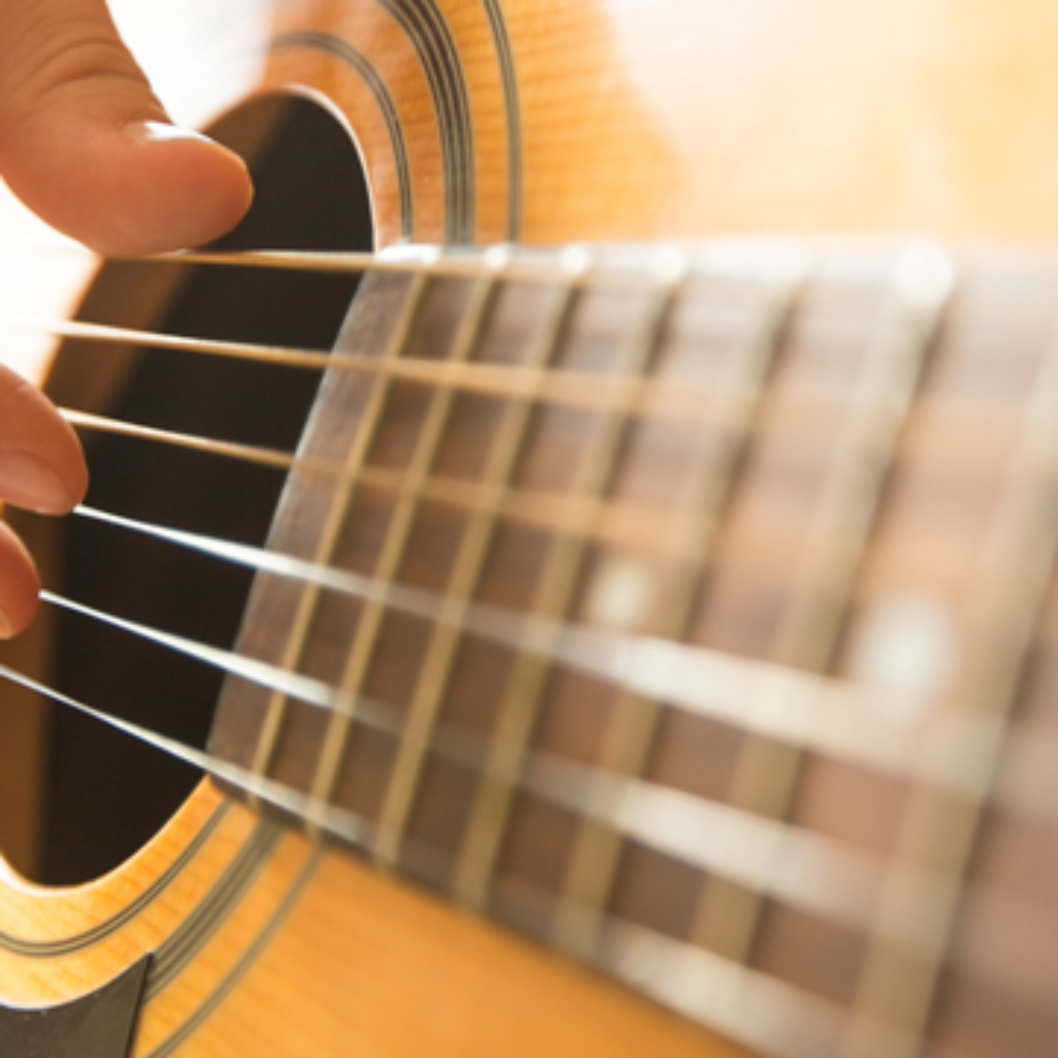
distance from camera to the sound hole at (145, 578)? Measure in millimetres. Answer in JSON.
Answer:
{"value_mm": 188}
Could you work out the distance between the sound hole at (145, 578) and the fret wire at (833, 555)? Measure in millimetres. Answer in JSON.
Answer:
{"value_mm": 104}
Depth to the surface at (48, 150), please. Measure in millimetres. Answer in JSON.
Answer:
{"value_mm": 157}
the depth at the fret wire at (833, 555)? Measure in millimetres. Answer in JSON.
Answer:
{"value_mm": 105}
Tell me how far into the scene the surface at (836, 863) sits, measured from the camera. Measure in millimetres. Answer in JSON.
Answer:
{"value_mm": 101}
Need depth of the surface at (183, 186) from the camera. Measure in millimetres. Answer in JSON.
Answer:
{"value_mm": 153}
